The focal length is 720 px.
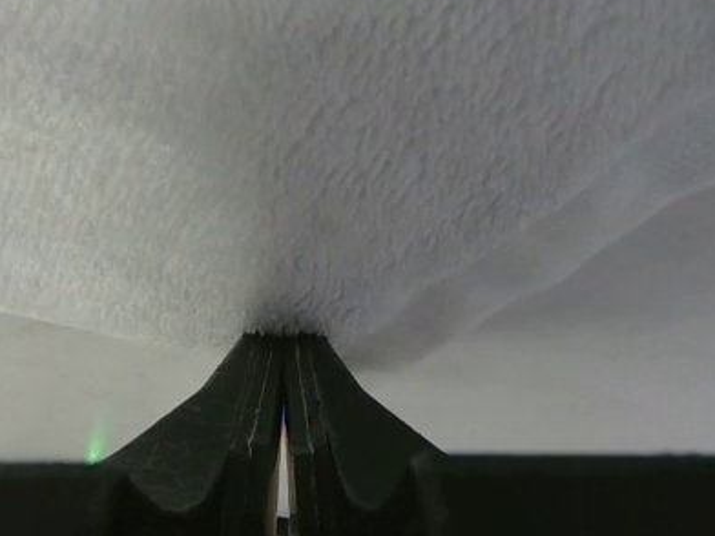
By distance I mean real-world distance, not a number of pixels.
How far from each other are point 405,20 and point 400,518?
5.6cm

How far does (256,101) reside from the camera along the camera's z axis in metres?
0.084

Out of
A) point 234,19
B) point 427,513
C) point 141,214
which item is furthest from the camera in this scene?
point 141,214

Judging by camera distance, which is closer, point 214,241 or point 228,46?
point 228,46

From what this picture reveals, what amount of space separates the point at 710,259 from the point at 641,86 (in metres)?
0.044

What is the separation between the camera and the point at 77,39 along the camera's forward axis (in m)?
0.076

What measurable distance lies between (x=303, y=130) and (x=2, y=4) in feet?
0.121

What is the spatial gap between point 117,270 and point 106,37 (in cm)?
5.2

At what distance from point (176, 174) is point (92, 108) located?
15 mm

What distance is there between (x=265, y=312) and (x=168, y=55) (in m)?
0.064

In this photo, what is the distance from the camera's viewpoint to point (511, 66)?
0.081 meters

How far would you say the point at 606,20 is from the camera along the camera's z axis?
0.076 meters

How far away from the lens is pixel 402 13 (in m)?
0.074

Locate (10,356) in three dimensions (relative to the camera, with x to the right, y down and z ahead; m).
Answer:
(-0.078, 0.020, 0.156)

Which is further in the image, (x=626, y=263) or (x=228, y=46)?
(x=626, y=263)

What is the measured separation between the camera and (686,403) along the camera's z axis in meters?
0.178

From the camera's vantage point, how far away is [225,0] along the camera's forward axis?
0.072 meters

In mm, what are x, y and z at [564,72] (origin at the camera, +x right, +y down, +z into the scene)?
(23, -22, 82)

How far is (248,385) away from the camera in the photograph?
0.347ft

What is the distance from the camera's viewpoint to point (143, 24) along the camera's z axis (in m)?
0.074

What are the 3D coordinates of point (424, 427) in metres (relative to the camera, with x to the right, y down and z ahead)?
(0.017, 0.043, 0.197)

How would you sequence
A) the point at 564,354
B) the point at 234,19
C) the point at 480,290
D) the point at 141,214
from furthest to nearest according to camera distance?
1. the point at 564,354
2. the point at 480,290
3. the point at 141,214
4. the point at 234,19
